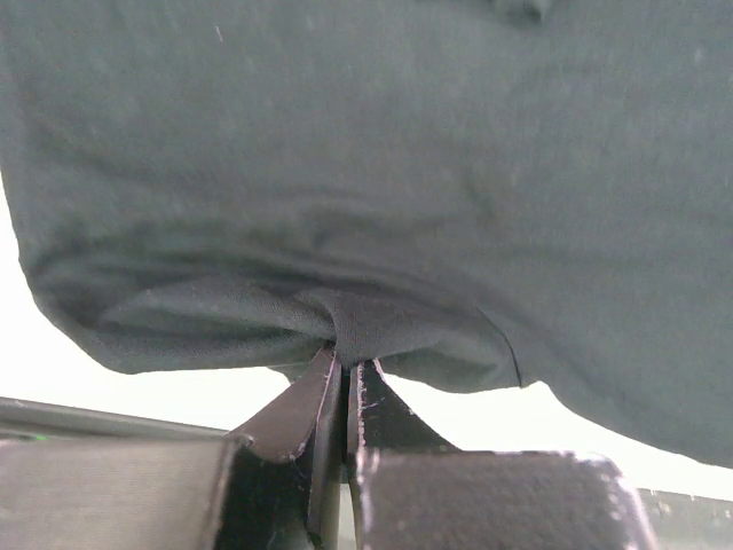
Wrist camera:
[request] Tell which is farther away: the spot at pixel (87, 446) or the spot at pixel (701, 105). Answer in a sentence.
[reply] Between the spot at pixel (701, 105) and the spot at pixel (87, 446), the one that lies farther from the camera is the spot at pixel (701, 105).
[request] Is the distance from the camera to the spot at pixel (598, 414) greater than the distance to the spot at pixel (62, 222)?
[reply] yes
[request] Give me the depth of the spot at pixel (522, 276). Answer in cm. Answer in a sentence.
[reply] The image puts the spot at pixel (522, 276) at a depth of 21.7 centimeters.
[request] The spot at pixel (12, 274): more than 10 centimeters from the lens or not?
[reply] yes
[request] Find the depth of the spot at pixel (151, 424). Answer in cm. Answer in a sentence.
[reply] The camera depth at the spot at pixel (151, 424) is 24.0 centimeters.
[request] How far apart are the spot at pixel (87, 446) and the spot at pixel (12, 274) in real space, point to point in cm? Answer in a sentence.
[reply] The 3D distance between the spot at pixel (87, 446) and the spot at pixel (12, 274) comes to 23.2 centimeters.
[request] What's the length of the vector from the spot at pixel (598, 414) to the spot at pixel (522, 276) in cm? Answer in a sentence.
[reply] The distance separating the spot at pixel (598, 414) and the spot at pixel (522, 276) is roughly 9.2 centimeters.
